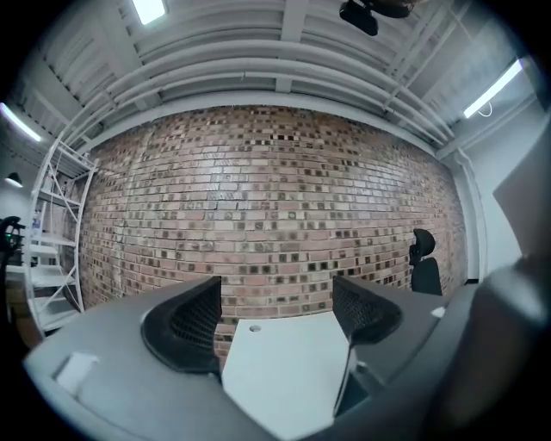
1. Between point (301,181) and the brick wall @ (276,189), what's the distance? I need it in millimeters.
172 mm
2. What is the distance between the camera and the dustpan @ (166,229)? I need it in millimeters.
I can't spot any dustpan.
